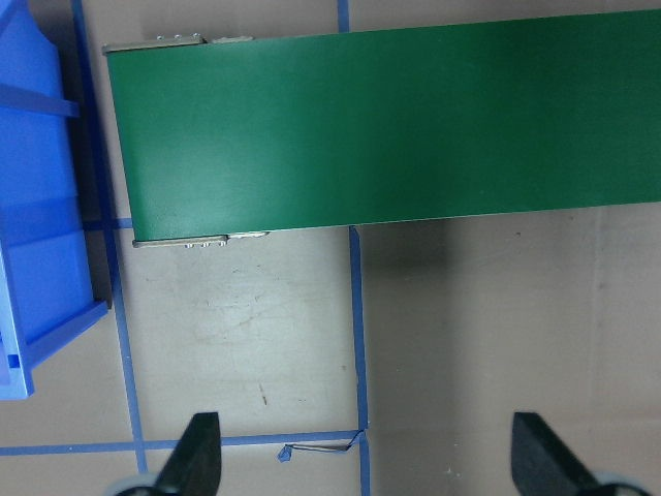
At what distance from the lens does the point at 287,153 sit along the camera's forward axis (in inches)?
15.26

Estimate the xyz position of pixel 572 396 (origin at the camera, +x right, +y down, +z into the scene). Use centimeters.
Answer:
(25.0, 15.3, 50.0)

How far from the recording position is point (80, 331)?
42.8 centimetres

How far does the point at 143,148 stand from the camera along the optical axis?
387mm

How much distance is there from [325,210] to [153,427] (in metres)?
0.306

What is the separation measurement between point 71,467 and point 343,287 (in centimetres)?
35.3

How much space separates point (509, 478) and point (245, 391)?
300 millimetres

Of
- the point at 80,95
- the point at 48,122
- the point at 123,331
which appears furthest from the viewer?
the point at 123,331

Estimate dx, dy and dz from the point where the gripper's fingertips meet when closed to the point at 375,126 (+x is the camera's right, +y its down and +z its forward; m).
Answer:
(0.021, -0.156, 0.224)

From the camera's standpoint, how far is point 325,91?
1.245ft

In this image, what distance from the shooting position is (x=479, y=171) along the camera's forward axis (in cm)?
38.9

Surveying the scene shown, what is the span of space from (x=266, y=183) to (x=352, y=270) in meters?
0.134

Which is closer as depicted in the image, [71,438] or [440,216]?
[440,216]

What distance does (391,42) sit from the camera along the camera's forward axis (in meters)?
0.373

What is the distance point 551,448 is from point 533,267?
0.383m

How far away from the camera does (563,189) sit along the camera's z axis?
0.391 m

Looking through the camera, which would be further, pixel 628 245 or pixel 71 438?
pixel 71 438

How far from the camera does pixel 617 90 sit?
1.244ft

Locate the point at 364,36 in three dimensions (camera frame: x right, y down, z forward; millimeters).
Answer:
(24, -166, 372)

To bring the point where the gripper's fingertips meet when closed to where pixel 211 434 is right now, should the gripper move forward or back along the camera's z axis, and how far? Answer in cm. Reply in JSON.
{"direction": "back", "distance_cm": 2.6}

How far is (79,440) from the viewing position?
507 mm

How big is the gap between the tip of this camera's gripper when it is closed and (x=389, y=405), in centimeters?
35.9

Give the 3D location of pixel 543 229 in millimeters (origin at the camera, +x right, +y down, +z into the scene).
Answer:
(206, -20, 468)

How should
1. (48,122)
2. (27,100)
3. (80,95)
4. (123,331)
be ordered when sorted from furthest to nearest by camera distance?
1. (123,331)
2. (80,95)
3. (48,122)
4. (27,100)

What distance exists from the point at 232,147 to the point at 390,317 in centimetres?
22.7

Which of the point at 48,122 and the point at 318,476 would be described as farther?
the point at 318,476

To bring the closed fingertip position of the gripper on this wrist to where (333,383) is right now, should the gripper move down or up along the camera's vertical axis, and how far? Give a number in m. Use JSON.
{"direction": "down", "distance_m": 0.081}
